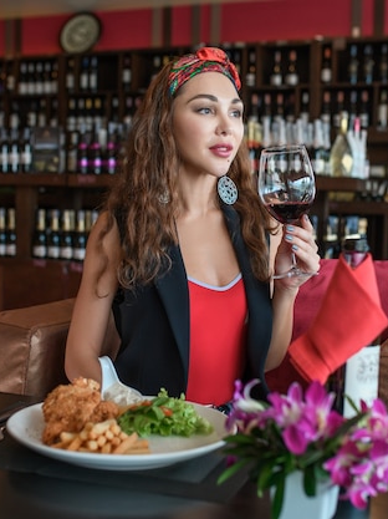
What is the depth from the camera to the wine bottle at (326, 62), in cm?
715.2
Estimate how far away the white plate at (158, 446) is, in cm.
106.1
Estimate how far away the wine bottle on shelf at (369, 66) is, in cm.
703.5
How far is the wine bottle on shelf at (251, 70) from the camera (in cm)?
743.2
